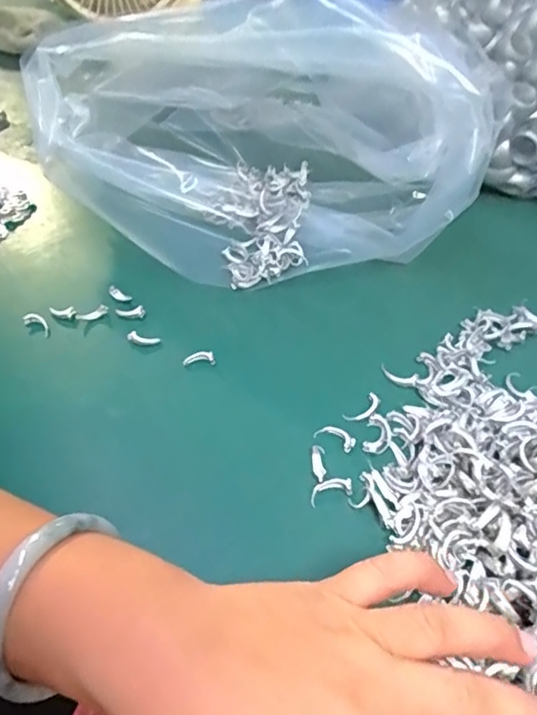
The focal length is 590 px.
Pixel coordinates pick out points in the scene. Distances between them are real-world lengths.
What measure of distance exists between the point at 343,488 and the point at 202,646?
5.00 inches

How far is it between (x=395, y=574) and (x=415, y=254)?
9.34 inches

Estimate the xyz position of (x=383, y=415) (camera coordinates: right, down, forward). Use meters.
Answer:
(0.064, 0.033, 0.332)

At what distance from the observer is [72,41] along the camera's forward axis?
1.291ft

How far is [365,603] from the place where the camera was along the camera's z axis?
22.6cm

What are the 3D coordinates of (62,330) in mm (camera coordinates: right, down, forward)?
(-136, -18, 388)

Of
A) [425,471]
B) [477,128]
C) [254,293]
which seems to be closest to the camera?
[425,471]

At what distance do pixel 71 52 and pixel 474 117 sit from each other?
273 mm

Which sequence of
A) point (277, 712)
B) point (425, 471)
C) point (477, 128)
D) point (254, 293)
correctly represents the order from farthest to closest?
point (254, 293) > point (477, 128) > point (425, 471) > point (277, 712)

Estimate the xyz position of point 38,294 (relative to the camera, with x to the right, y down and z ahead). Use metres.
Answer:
(-0.159, -0.044, 0.406)

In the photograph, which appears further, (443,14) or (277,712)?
(443,14)

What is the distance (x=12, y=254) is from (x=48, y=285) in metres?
0.054

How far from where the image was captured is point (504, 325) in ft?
1.212

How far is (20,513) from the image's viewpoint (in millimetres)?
241

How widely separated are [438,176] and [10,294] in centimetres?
29.5

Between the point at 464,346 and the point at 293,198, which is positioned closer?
the point at 464,346

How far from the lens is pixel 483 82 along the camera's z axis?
1.441 feet

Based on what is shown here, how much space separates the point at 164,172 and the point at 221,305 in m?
0.127

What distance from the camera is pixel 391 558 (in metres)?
0.235

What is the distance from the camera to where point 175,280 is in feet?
1.350

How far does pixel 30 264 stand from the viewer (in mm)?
427

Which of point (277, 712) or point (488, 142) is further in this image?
point (488, 142)

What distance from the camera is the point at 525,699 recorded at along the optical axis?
203 millimetres
